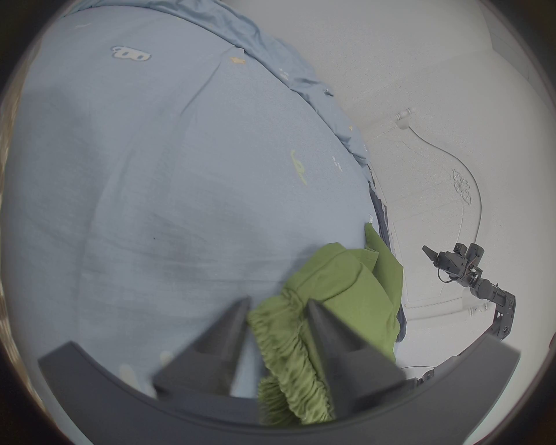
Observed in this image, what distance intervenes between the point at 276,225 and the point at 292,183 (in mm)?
61

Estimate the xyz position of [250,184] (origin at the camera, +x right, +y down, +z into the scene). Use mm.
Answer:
(-22, -30, 115)

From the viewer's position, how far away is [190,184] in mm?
80

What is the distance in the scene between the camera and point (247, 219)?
0.103 metres

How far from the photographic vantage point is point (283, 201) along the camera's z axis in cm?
13.8

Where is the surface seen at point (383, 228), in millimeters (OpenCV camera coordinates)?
(464, 24, 575)

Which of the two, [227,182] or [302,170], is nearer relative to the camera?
[227,182]

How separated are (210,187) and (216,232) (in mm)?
30

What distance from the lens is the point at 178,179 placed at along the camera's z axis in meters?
0.075

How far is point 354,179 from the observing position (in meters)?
0.426

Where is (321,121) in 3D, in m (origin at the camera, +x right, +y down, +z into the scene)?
(0.137, -0.318, 0.403)

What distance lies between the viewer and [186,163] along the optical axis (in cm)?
8.1

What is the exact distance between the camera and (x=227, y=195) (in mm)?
96

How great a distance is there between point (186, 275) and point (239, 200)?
0.197ft

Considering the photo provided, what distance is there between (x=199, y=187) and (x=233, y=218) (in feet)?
0.095

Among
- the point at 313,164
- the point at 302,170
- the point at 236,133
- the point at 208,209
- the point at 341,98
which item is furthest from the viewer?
the point at 341,98

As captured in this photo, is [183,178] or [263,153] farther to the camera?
[263,153]

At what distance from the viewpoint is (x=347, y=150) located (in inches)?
22.41

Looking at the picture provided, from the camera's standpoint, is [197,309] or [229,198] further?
[229,198]

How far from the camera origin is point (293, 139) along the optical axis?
0.202m

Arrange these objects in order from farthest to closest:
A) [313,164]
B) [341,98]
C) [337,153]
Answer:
[341,98] → [337,153] → [313,164]

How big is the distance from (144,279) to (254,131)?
0.155 meters

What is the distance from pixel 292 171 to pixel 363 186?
0.500 metres
